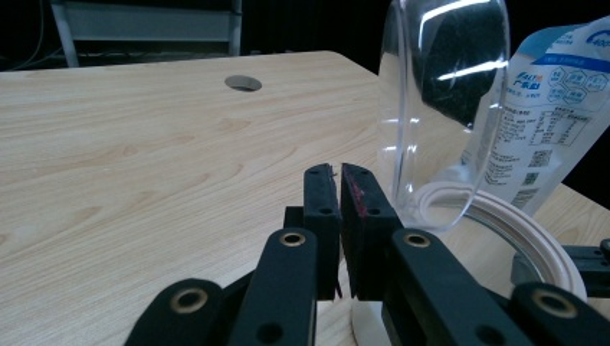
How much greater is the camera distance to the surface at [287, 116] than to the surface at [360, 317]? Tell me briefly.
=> 19.2 cm more distance.
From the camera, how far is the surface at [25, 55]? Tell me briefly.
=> 134.7 cm, roughly.
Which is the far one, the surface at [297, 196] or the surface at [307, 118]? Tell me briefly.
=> I'd go with the surface at [307, 118].
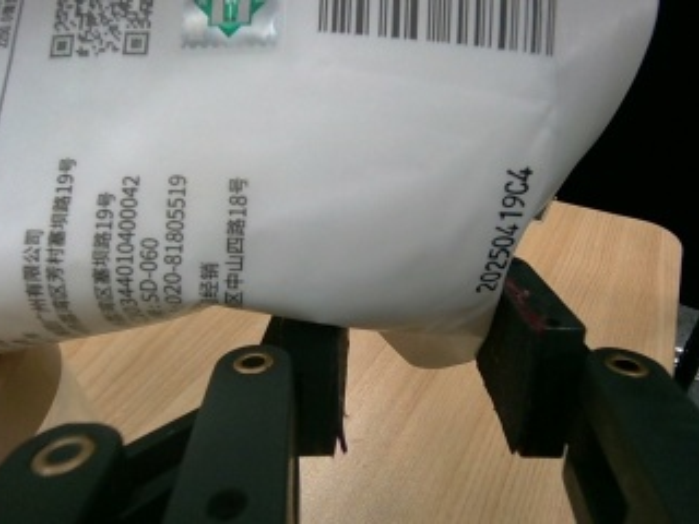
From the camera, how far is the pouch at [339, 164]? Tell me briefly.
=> 6.1 cm, roughly.
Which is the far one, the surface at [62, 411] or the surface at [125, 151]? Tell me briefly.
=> I'd go with the surface at [62, 411].
